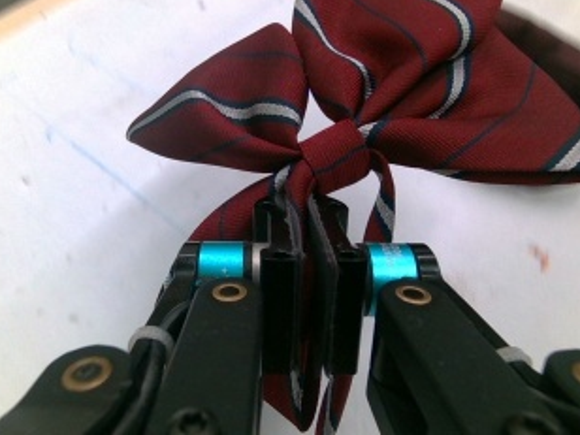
When the dark red striped necktie at (456,95) and the knot at (334,149) are slid together sideways, which edge of the dark red striped necktie at (456,95) makes contact, right or left? left
A mislabeled point sits on the dark red striped necktie at (456,95) although it was supposed to mark the knot at (334,149). Is the mistake an offset to the left or right? right
